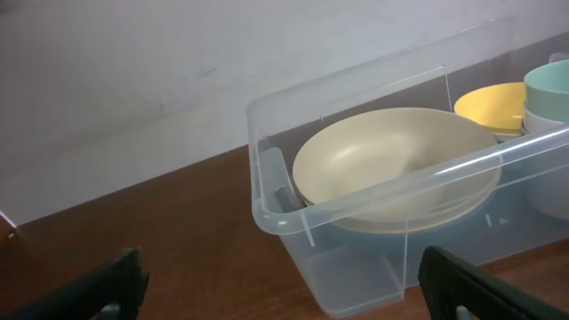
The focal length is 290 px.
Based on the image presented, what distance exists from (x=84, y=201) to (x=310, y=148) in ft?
1.83

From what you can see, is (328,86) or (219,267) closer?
(219,267)

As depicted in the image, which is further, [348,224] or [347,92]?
[347,92]

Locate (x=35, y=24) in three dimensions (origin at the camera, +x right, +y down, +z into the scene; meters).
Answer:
(-0.428, -0.232, 0.488)

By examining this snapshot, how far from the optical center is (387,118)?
381 millimetres

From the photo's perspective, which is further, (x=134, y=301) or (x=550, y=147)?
(x=550, y=147)

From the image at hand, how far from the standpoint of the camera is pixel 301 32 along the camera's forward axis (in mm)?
551

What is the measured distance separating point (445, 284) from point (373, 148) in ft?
1.04

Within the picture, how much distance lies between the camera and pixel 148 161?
2.025 ft

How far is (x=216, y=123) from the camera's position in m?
0.60

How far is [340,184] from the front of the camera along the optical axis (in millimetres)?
356

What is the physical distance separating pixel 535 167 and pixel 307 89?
10.84 inches

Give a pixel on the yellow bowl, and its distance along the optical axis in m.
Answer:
[489,105], 0.369 m

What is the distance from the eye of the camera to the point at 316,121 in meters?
0.43

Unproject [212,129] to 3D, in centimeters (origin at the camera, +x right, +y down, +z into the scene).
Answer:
(-15.4, -6.6, 60.8)

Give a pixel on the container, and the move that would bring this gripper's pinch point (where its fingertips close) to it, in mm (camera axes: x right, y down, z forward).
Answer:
(267, 213), offset (-11, 0, 86)

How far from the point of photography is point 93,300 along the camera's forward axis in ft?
0.23

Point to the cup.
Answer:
[549, 84]

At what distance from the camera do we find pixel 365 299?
0.24 m

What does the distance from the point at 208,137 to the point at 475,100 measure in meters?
0.48

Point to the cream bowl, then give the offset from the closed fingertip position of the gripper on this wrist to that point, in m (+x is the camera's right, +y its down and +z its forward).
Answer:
(390, 164), offset (0.132, -0.029, 0.267)
